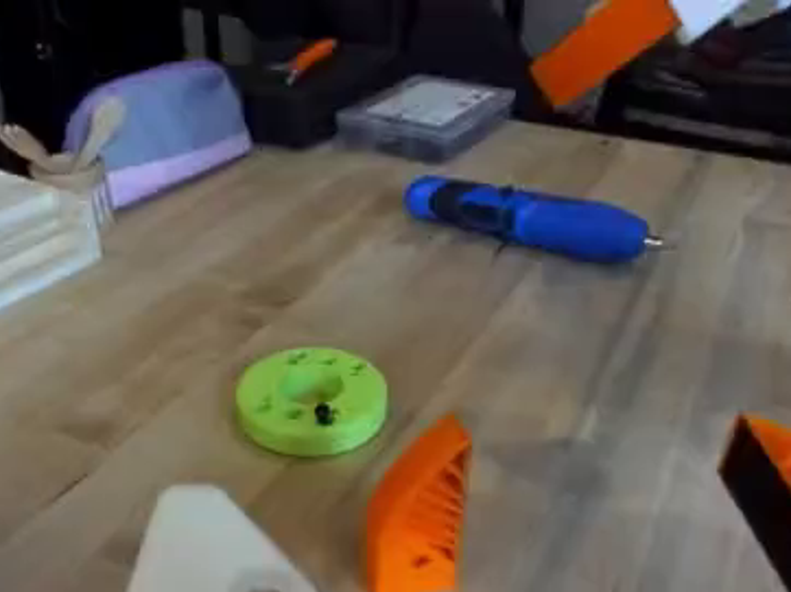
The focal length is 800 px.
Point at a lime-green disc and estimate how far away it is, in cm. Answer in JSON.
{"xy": [311, 392], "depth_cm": 48.5}
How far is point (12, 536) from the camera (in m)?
0.40
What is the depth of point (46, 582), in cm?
37.2
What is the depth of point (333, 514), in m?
0.41
